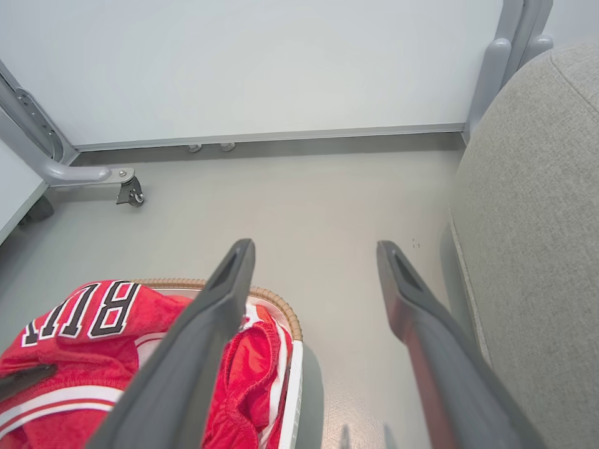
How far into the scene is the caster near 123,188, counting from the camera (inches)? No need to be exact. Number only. 26
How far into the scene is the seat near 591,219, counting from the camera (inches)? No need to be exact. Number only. 7
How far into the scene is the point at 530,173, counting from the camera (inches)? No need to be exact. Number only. 10
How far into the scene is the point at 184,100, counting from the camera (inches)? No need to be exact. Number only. 25
